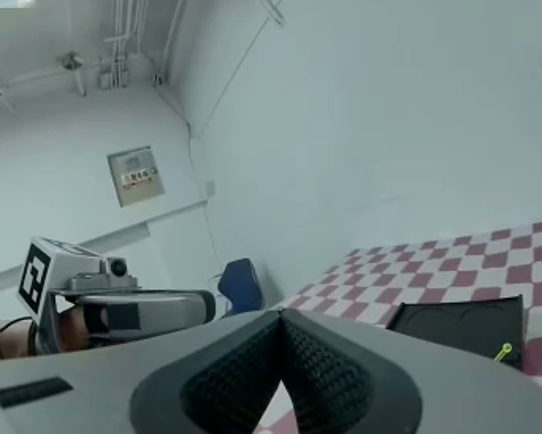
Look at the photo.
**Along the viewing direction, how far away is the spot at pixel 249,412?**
Approximately 9 centimeters.

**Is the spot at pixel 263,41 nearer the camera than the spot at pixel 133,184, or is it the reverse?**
The spot at pixel 263,41.

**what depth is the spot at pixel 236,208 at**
The spot at pixel 236,208 sits about 218 centimeters away.

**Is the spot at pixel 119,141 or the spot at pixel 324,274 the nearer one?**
I'd say the spot at pixel 324,274.

